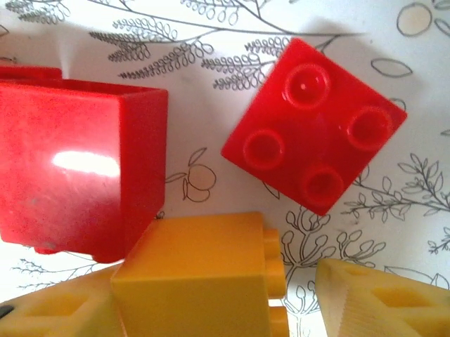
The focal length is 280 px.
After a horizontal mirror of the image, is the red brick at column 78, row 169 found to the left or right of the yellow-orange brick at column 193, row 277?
Right
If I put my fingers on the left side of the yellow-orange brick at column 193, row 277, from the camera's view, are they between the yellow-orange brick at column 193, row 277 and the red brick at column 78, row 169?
Yes
